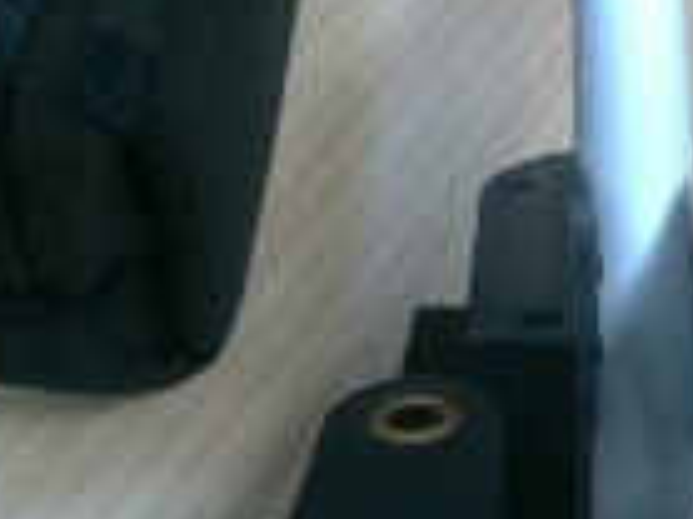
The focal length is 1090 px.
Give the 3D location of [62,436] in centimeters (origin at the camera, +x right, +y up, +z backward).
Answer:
(-3.8, -2.4, -15.7)

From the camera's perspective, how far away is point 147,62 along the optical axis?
0.363ft

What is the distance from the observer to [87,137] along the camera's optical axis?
0.355 feet

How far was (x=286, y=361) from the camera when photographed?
0.523 feet

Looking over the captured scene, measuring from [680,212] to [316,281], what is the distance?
0.229 ft

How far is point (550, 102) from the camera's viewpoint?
17.6cm

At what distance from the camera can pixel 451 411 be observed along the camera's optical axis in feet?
0.25

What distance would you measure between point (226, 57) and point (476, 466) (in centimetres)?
7.1

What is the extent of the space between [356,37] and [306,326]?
0.05m

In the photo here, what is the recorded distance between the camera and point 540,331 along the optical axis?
78 mm

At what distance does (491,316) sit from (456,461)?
0.046 feet

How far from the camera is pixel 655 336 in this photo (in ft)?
0.32

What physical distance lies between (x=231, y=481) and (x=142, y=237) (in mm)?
45

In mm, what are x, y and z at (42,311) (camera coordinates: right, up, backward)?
(-34, -6, -131)

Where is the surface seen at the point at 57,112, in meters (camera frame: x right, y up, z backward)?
(-0.026, 0.014, -0.108)

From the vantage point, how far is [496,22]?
0.604 feet

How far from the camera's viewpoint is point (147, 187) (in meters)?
0.12
